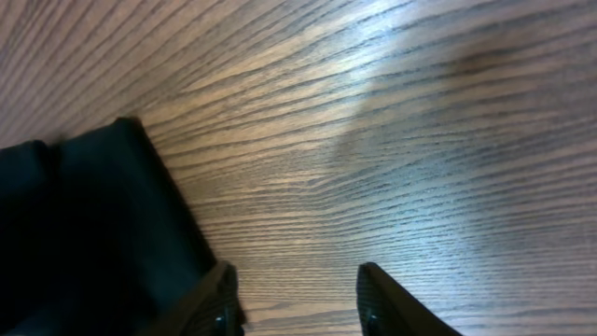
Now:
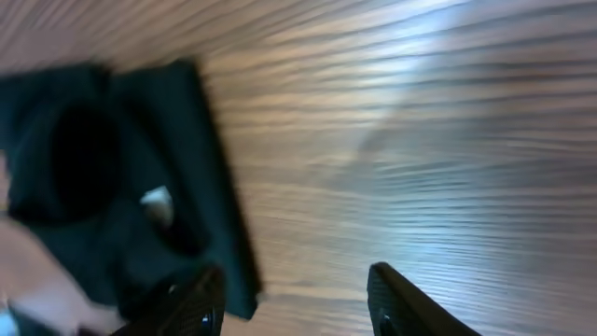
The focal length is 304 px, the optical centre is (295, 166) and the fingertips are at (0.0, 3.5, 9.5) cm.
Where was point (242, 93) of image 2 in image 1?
[181, 138]
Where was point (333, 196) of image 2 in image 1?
[282, 217]
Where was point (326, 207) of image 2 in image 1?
[278, 229]
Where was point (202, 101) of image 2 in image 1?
[148, 150]
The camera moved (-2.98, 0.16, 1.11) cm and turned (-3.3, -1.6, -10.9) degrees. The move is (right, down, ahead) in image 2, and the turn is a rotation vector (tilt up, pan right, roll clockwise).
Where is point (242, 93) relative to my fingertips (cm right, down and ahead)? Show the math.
In image 1: (181, 138)
Lens distortion: small
Without the rotation = (181, 138) rotated by (3.3, 1.6, 10.9) degrees = (199, 100)
Disparity in x = 199 - 242 = -43 px
Pixels from centre = 199 - 295 = -96 px
Depth = (focal length × move right - pixels from centre × move ahead) / disparity = (304 × (-2.98) - (-96) × 1.11) / (-43) = (-905.92 - (-106.56)) / (-43) = -799.36 / (-43) = 18.6 cm
Right of the camera = (x - centre x) × depth / focal length = (242 - 295) × 18.6 / 304 = -3.2 cm
Down from the camera = (y - centre y) × depth / focal length = (93 - 166) × 18.6 / 304 = -4.5 cm
Offset = (right, down, depth) - fingertips = (-3.2, -4.5, 18.6) - (0.0, 3.5, 9.5) = (-3.2, -8.0, 9.1) cm
Between the fingers? no
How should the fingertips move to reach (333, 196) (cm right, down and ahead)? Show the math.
In image 1: (282, 217)
Lens distortion: small
Without the rotation = (282, 217) rotated by (3.3, 1.6, 10.9) degrees = (283, 197)
Disparity in x = 283 - 333 = -50 px
Pixels from centre = 283 - 295 = -12 px
Depth = (focal length × move right - pixels from centre × move ahead) / disparity = (304 × (-2.98) - (-12) × 1.11) / (-50) = (-905.92 - (-13.32)) / (-50) = -892.6 / (-50) = 17.9 cm
Right of the camera = (x - centre x) × depth / focal length = (333 - 295) × 17.9 / 304 = 2.2 cm
Down from the camera = (y - centre y) × depth / focal length = (196 - 166) × 17.9 / 304 = 1.8 cm
Offset = (right, down, depth) - fingertips = (2.2, 1.8, 17.9) - (0.0, 3.5, 9.5) = (2.2, -1.7, 8.4) cm
Between the fingers? no
